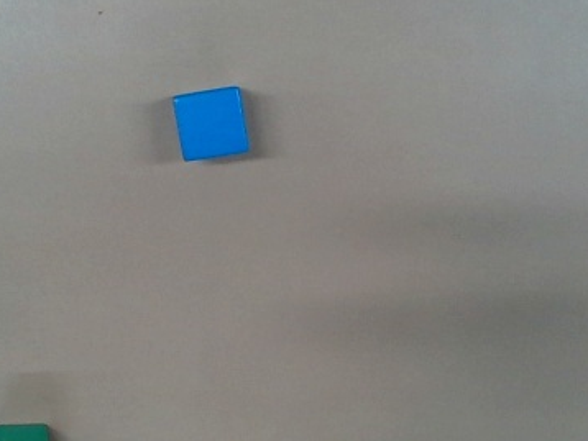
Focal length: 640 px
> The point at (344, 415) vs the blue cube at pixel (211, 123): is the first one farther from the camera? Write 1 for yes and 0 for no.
1
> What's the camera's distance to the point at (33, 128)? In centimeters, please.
50.7 cm
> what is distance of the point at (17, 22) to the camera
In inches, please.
19.2 in
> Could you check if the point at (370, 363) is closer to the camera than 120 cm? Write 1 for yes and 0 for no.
1
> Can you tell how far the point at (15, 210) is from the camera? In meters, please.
0.522 m
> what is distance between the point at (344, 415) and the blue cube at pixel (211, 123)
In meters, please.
0.301 m
